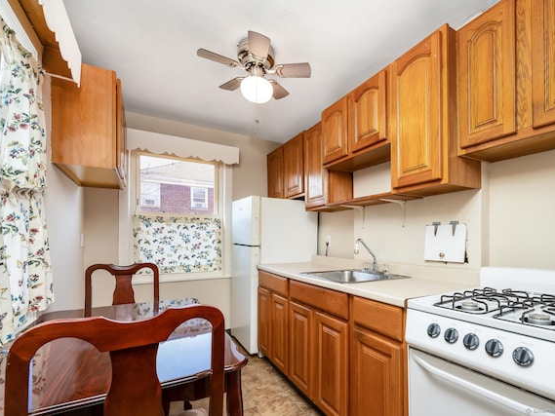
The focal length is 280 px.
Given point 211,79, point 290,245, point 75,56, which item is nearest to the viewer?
point 75,56

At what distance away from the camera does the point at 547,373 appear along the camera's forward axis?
79 cm

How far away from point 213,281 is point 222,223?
26.5 inches

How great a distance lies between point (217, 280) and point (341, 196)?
1.76 metres

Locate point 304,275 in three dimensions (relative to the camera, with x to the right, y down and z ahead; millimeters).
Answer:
(202, 495, 2037)

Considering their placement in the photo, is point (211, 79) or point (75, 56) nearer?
point (75, 56)

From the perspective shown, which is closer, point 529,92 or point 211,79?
point 529,92

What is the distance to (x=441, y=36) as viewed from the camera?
1.44 meters

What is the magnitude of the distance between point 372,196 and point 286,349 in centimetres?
135

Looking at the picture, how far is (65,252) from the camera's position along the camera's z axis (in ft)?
6.40

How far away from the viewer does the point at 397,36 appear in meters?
1.73

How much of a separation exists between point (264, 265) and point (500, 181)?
1.90 m

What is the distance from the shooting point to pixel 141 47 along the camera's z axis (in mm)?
1890

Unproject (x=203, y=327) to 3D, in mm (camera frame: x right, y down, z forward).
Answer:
(-331, 537, 1250)

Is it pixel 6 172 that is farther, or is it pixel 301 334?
pixel 301 334

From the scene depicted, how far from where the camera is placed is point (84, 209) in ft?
8.81

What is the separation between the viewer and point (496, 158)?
4.95 feet

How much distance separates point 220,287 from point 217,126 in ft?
6.17

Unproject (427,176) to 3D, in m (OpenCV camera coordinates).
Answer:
(0.82, -0.17, 1.50)

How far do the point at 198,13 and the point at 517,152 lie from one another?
188cm

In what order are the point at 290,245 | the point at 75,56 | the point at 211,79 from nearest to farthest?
the point at 75,56, the point at 211,79, the point at 290,245

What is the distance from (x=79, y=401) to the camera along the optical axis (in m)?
0.72

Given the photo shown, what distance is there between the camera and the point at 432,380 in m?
1.10
